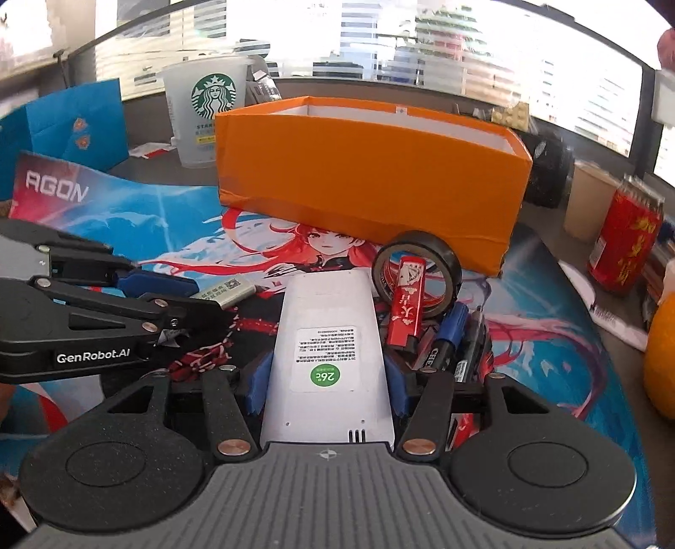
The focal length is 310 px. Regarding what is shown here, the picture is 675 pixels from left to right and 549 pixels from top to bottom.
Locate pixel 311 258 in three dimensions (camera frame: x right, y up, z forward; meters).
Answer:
(-0.012, 0.018, 0.254)

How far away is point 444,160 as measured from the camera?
20.5 centimetres

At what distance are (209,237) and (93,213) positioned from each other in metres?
0.21

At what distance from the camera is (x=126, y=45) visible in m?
0.60

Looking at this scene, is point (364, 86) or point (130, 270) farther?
point (364, 86)

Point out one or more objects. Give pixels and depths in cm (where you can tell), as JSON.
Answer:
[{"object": "blue printed desk mat", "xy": [139, 228], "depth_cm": 29.6}, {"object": "open orange box", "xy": [367, 186], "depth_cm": 24.3}, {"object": "red can", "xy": [625, 245]}, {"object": "white remote control", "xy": [328, 351], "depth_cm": 12.2}, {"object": "red lighter", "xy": [406, 306], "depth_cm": 18.7}]

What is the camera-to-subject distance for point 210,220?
1.002 ft

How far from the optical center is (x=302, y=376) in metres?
0.11

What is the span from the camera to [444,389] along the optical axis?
3.16 inches

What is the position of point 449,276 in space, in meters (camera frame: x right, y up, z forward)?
(0.072, 0.002, 0.172)

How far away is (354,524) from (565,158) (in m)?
0.52

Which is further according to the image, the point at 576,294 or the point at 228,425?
the point at 576,294

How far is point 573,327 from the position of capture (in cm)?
19.0

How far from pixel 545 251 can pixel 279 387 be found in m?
0.32

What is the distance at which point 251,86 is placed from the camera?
1.448 ft

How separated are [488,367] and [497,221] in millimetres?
111

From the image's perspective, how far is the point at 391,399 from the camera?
0.10 m

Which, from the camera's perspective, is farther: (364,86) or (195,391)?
(364,86)
